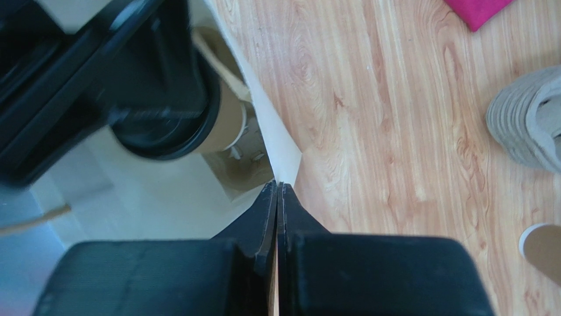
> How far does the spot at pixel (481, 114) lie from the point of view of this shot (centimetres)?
38.3 cm
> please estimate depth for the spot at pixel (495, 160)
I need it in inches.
15.3 in
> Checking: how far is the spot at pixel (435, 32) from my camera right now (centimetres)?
37.5 cm
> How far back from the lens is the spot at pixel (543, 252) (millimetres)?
355 mm
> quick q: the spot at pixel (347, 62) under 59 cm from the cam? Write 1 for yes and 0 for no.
1
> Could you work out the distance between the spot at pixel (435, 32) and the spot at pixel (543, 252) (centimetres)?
31.3 cm
